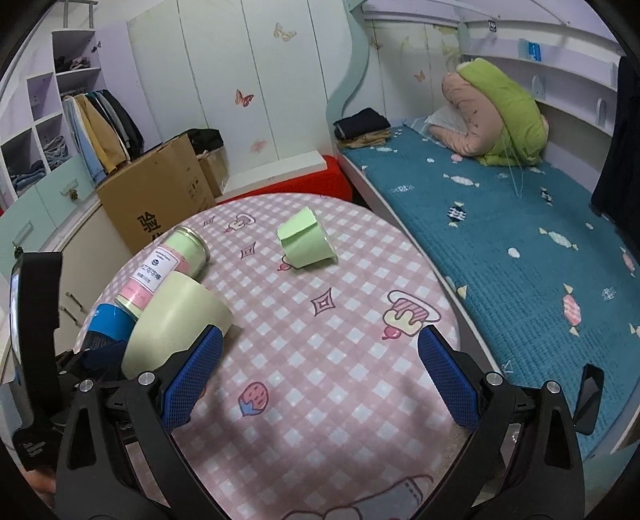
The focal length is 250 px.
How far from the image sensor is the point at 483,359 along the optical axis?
1.400 ft

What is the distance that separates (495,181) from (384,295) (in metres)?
1.02

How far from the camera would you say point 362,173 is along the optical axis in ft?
3.75

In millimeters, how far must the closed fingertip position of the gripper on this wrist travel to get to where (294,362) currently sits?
86

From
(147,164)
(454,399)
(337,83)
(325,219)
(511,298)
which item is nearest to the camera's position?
(454,399)

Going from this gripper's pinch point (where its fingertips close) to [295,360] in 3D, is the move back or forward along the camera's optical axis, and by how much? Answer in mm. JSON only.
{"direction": "forward", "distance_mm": 67}

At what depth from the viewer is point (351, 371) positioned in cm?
17.8

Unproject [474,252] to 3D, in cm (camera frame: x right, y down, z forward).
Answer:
(43.6, -1.5, 60.1)

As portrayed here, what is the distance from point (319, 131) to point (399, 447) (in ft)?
5.57

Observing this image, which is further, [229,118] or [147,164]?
[229,118]

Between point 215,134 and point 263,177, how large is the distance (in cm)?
42.7

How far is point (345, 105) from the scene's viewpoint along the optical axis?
138.6 cm

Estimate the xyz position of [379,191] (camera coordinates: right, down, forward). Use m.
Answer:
(0.243, -0.275, 0.976)

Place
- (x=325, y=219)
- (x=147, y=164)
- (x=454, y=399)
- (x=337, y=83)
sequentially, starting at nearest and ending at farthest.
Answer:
(x=454, y=399), (x=325, y=219), (x=147, y=164), (x=337, y=83)

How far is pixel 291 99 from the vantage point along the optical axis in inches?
52.34

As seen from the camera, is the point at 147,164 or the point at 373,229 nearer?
the point at 373,229

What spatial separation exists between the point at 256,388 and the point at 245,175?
5.038 feet

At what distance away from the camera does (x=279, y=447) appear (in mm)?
140

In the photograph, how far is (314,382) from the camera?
178 millimetres

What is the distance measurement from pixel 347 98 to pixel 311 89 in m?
0.24

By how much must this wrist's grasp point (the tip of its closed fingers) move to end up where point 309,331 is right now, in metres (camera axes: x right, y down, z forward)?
(-0.011, 0.030, 0.086)

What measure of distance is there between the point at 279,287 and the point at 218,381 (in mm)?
120

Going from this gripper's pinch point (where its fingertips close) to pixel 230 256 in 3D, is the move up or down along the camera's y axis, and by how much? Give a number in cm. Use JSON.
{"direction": "up", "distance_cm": 3.9}

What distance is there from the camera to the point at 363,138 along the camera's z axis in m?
1.30

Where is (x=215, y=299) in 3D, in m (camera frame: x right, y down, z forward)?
(-0.090, 0.035, 0.194)

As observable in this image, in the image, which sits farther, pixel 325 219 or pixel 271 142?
pixel 271 142

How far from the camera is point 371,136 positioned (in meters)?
1.30
